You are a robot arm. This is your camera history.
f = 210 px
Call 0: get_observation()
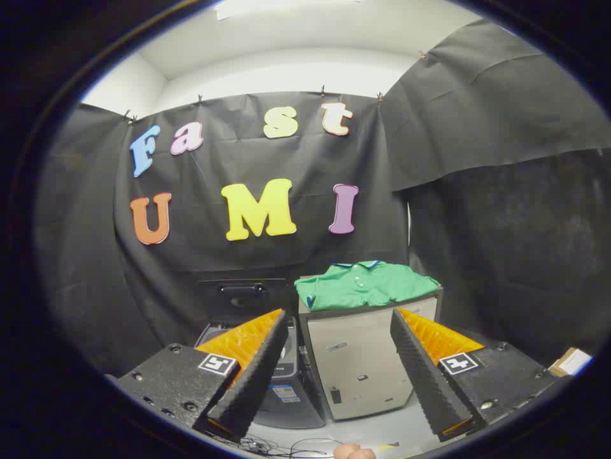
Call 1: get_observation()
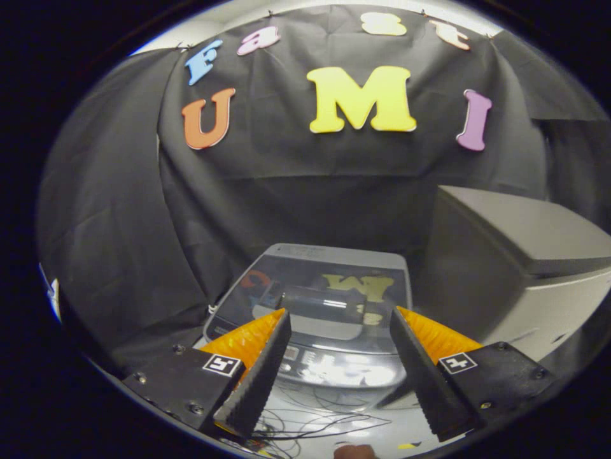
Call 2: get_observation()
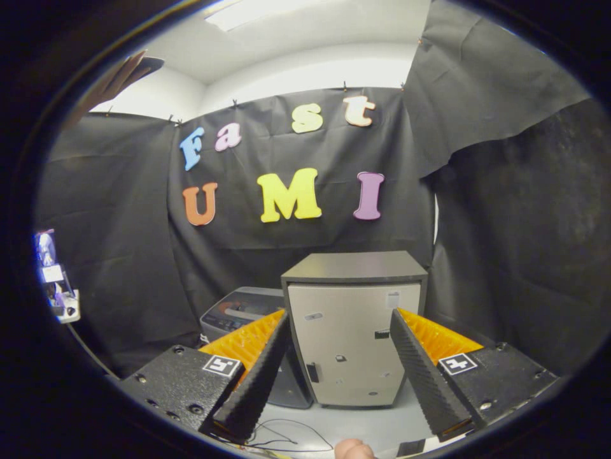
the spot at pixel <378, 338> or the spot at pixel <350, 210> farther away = the spot at pixel <350, 210>
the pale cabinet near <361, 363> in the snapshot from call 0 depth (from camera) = 48.9 centimeters
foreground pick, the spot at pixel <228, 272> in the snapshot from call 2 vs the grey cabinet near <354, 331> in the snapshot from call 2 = the grey cabinet near <354, 331> in the snapshot from call 2
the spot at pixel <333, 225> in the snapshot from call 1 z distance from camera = 49.7 centimeters
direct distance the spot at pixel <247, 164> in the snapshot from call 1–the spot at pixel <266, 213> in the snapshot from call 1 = 15.5 centimeters
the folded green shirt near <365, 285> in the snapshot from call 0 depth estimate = 52.7 centimeters
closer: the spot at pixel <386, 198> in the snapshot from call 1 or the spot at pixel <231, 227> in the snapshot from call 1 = the spot at pixel <386, 198> in the snapshot from call 1
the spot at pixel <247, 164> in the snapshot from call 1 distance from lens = 49.4 centimeters
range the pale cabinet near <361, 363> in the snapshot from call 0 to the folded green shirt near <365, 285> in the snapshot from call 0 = 30.9 centimeters
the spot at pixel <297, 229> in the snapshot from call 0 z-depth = 107.0 centimeters
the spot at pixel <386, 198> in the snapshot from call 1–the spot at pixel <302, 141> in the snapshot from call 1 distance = 24.8 centimeters
